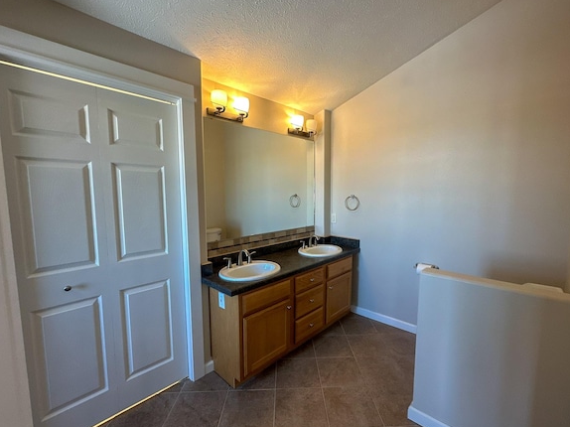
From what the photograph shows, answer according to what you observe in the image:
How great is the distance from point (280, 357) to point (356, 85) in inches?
108

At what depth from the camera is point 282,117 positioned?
2.78m

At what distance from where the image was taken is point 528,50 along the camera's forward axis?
5.97 ft

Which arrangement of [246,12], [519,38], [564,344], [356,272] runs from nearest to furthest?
[564,344]
[246,12]
[519,38]
[356,272]

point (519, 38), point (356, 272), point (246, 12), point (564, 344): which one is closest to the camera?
point (564, 344)

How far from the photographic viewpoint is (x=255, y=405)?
176 cm

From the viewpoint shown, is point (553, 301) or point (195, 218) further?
point (195, 218)

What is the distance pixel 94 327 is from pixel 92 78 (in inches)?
56.4

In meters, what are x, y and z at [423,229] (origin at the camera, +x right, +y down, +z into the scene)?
(1.35, 0.16, 2.43)

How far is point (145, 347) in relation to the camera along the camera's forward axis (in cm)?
181

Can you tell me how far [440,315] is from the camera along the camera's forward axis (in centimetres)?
146

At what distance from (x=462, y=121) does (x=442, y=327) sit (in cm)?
172

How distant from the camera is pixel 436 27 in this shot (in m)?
2.04

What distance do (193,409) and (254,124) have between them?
7.68 feet

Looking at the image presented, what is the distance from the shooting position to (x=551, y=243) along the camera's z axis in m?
1.78

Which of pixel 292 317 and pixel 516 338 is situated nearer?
pixel 516 338

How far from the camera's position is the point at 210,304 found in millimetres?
2058

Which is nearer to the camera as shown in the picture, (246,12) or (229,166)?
(246,12)

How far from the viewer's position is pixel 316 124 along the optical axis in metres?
3.04

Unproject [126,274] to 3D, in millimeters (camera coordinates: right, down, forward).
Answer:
(-1007, 392, 1699)

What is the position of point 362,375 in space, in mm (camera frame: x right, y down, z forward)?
(630, 1302, 2015)

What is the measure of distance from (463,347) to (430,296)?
0.30m

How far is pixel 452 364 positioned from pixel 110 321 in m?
2.07
